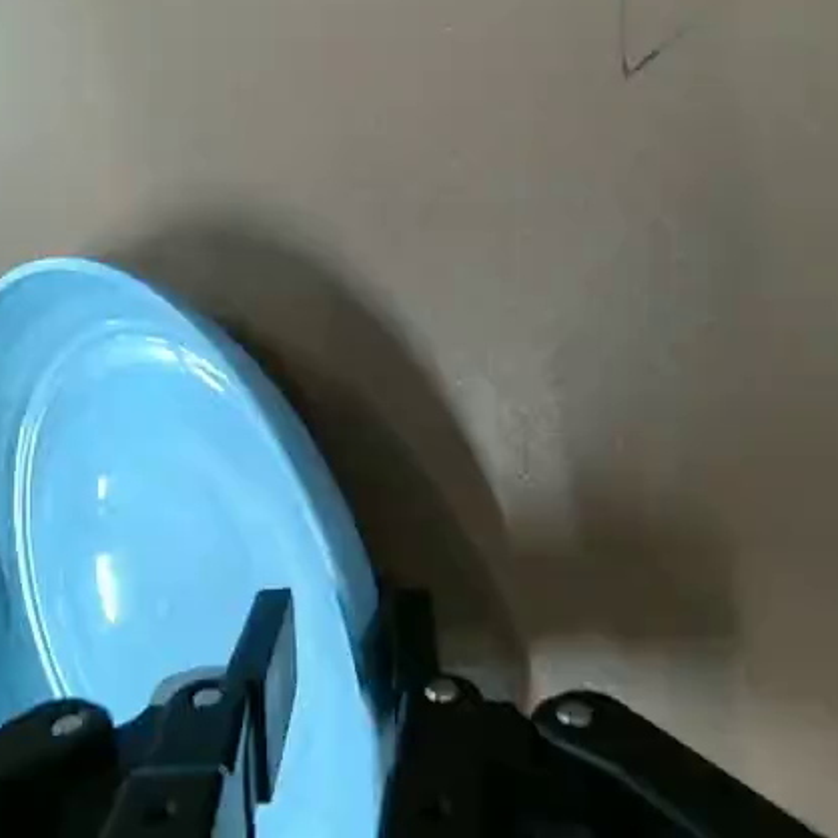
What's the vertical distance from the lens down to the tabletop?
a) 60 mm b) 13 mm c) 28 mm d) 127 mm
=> d) 127 mm
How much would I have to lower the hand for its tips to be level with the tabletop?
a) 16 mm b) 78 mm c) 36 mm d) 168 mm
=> a) 16 mm
